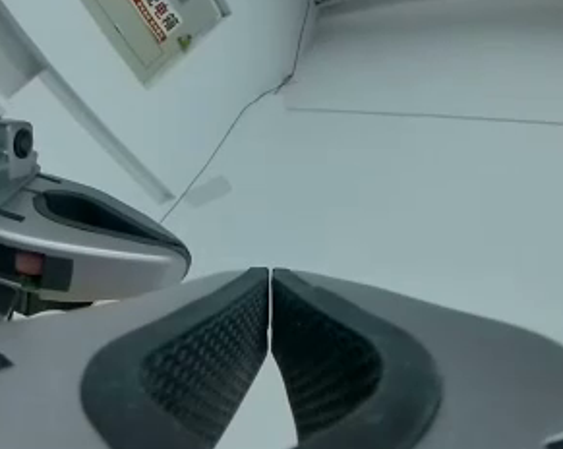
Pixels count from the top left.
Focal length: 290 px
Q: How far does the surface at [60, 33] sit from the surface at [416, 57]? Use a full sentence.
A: The real-world distance between the surface at [416, 57] and the surface at [60, 33] is approximately 148.5 cm.
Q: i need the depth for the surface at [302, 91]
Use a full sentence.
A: In camera coordinates, the surface at [302, 91] has a depth of 137.6 cm.
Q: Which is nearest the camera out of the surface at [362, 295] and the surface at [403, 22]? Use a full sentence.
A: Of the surface at [362, 295] and the surface at [403, 22], nearest the camera position is the surface at [362, 295].
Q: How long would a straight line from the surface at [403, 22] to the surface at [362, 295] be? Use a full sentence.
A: The surface at [362, 295] lies at a distance from the surface at [403, 22] of about 183.6 cm.
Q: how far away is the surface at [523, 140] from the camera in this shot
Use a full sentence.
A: From the lens, the surface at [523, 140] is about 80.3 cm away.
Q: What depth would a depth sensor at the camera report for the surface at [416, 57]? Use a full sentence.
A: From where the picture was taken, the surface at [416, 57] is about 118.0 cm away.
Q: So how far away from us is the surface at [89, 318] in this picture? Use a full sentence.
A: The distance from the camera to the surface at [89, 318] is 7.2 cm.
